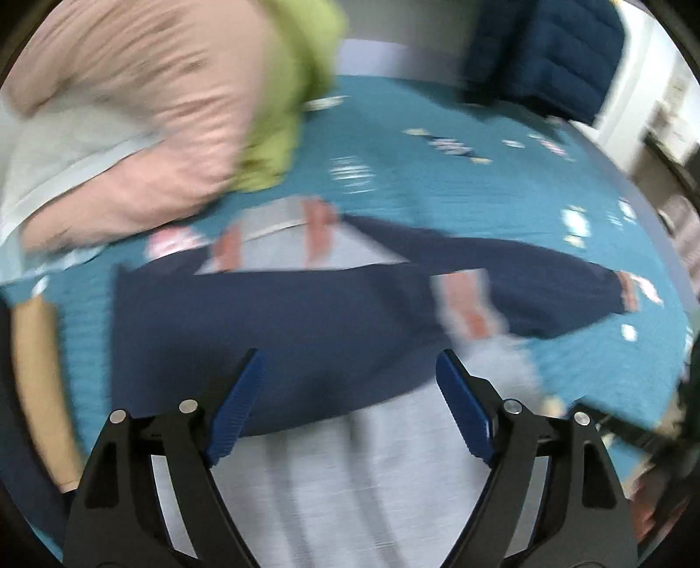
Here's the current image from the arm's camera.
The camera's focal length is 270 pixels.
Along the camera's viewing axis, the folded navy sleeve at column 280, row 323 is 0.241 m out.
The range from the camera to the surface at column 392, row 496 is 0.171 m.
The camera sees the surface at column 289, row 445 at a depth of 0.194 m.
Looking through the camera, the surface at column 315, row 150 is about 0.421 m away.
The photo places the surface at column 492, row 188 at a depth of 0.421 m.
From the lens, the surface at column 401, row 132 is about 0.490 m away.
